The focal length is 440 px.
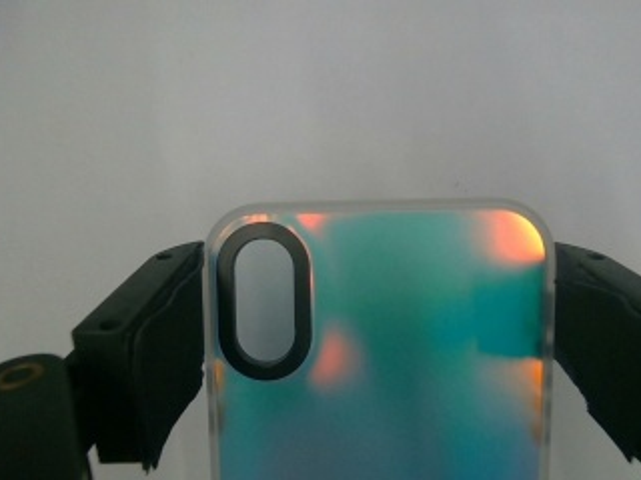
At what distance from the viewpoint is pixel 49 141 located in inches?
5.45

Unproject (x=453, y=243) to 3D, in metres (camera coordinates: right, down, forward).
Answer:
(0.023, 0.001, 0.075)

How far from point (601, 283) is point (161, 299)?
73mm

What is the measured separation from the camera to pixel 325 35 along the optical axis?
0.495ft

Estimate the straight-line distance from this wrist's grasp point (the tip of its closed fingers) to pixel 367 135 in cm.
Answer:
5.3

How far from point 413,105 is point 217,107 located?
0.066m

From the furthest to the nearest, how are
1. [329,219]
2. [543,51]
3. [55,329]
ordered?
[543,51] > [55,329] > [329,219]

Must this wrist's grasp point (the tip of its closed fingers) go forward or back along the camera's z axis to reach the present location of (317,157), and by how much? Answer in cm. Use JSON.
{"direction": "forward", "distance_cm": 3.1}

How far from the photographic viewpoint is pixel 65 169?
13.7 centimetres

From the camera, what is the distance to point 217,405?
7.8 centimetres

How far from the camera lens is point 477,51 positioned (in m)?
0.154

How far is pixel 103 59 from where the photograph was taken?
144 mm

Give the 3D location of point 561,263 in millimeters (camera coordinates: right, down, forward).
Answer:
(46, 4, 81)

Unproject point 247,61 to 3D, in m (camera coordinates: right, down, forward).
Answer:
(-0.025, -0.061, 0.147)

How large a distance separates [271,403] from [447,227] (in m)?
0.044

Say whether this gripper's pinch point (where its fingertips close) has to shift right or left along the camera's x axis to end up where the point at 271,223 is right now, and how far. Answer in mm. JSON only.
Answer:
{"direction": "left", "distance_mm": 21}

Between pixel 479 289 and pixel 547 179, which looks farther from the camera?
pixel 547 179

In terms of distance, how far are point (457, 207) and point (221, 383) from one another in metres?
0.052

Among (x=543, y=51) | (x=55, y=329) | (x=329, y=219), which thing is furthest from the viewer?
(x=543, y=51)

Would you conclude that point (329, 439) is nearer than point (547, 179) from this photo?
Yes

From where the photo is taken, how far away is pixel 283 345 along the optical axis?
7.6cm

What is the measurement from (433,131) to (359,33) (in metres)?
0.044

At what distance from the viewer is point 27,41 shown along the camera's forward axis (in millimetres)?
144

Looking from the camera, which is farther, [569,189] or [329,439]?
[569,189]

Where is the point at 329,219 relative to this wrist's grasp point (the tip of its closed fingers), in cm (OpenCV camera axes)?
(-1.1, -1.0, -3.7)

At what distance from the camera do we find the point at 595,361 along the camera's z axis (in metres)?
0.074

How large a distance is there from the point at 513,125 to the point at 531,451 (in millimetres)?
110
